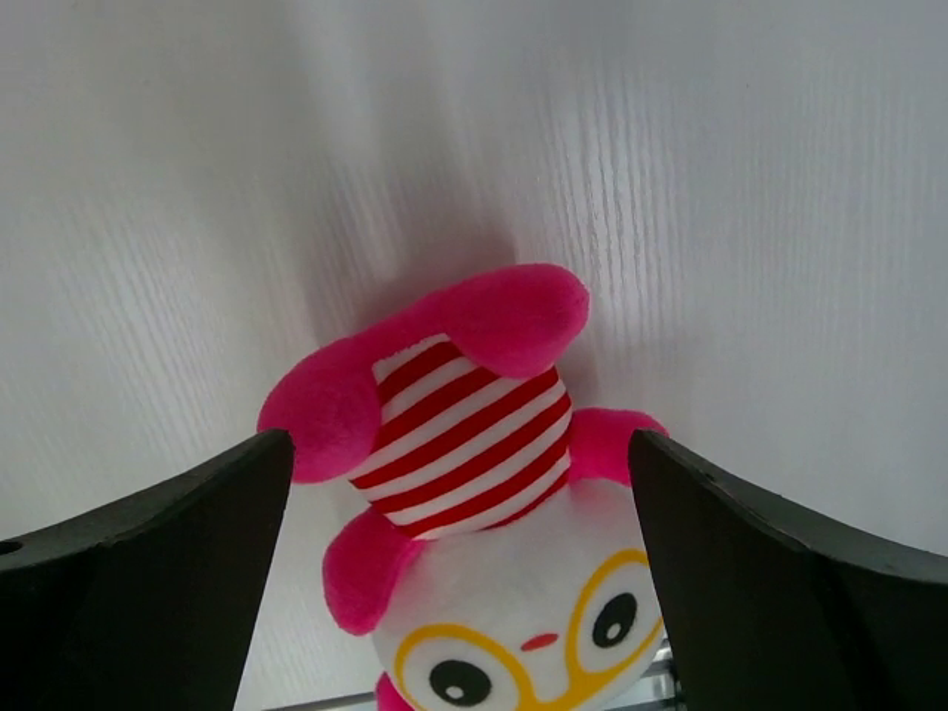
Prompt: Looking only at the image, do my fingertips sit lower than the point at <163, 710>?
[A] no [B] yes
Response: [A] no

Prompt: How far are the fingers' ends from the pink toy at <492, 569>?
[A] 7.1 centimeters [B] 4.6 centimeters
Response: [A] 7.1 centimeters

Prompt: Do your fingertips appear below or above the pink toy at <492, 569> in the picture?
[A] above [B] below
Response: [A] above

